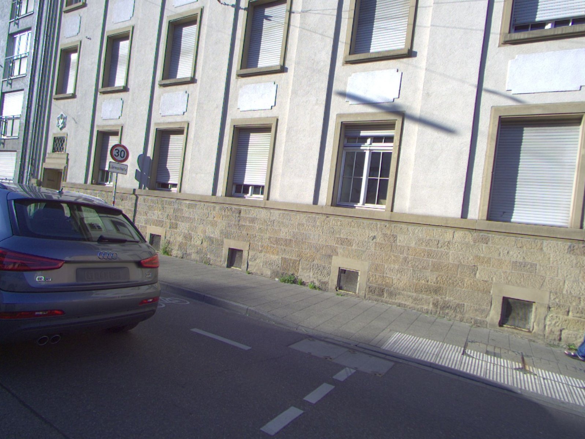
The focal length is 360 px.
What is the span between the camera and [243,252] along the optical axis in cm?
950

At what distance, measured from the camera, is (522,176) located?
687cm

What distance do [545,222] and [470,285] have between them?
1717 millimetres

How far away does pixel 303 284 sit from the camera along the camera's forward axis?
8.58 metres

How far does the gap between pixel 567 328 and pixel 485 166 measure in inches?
120

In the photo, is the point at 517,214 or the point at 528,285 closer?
the point at 528,285

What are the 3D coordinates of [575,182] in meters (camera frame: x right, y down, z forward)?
(5.00, -0.64, 6.45)

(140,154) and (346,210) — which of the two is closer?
(346,210)

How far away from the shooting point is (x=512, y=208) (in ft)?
22.8

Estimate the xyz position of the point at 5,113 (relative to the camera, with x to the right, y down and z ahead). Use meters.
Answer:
(-13.62, -4.82, 17.09)

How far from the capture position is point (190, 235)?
10509 mm

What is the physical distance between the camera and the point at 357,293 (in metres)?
7.98

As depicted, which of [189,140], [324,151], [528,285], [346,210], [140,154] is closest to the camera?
[528,285]

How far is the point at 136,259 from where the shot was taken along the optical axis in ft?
10.7

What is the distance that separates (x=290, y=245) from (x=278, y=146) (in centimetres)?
251

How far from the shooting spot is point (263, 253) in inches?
362

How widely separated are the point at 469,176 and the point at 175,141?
857cm

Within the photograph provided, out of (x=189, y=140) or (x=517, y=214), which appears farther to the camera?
(x=189, y=140)

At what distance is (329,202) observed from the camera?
8531 mm

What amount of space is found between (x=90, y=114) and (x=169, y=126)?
4.31 metres

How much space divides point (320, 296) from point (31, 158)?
14474mm

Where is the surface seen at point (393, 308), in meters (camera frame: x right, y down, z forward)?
(2.05, 1.75, 7.32)

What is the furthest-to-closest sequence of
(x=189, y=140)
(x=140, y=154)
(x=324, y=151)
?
(x=140, y=154)
(x=189, y=140)
(x=324, y=151)
